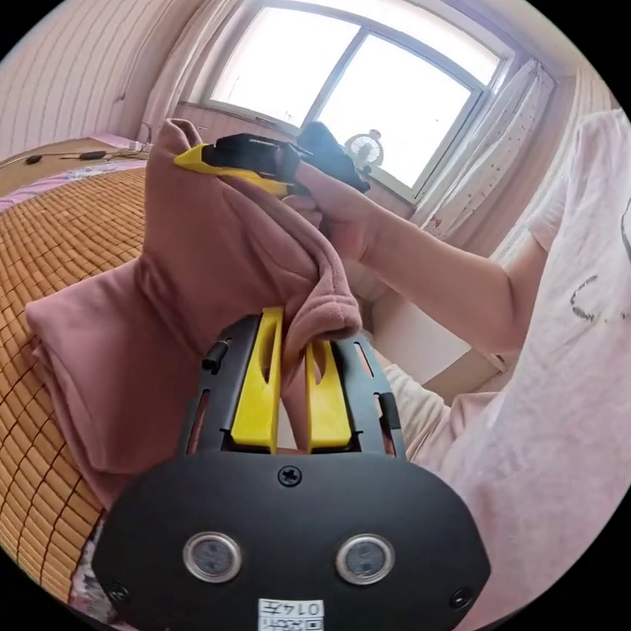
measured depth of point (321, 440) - 0.2 ft.
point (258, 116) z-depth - 4.3 ft.
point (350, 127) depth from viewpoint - 4.5 ft.
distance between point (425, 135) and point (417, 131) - 0.3 ft.
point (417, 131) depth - 4.2 ft.
